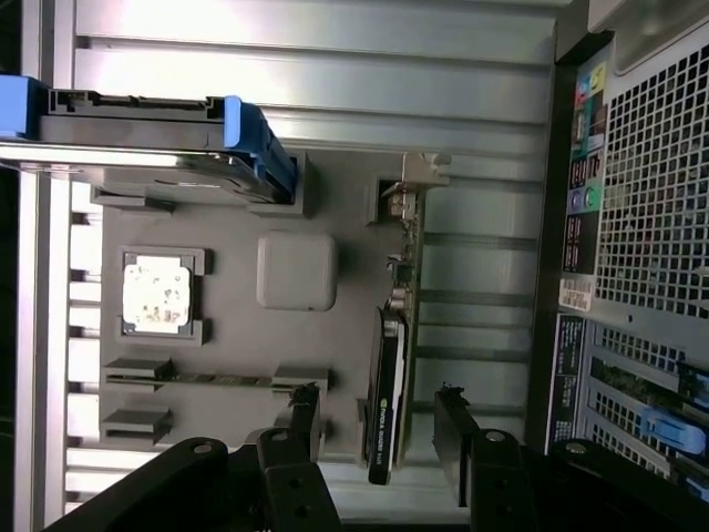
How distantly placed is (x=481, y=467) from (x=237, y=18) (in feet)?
1.03

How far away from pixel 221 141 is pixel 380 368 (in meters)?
0.13

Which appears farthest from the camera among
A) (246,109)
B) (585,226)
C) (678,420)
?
(585,226)

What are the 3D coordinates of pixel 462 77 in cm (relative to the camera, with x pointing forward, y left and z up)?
(29.5, -7.4, 13.2)

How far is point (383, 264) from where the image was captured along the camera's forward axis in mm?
297

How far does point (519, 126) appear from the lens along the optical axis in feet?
0.97

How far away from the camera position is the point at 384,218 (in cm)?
27.3

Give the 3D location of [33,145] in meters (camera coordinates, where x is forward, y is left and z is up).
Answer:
(0.146, 0.109, 0.043)

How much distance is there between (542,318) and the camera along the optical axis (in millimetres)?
288

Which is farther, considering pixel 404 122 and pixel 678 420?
pixel 404 122

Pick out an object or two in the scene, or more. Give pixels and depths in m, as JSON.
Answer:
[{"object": "blue caddy", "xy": [250, 133], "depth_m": 0.142}, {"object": "gpu", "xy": [393, 356], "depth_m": 0.222}]

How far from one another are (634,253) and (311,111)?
21.3cm

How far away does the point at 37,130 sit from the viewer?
0.14 meters

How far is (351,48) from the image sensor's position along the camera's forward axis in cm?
29.5

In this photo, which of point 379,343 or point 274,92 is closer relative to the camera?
point 379,343

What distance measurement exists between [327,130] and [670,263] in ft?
0.70

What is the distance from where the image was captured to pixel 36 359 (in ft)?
1.01

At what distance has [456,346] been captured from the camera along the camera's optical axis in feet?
1.00
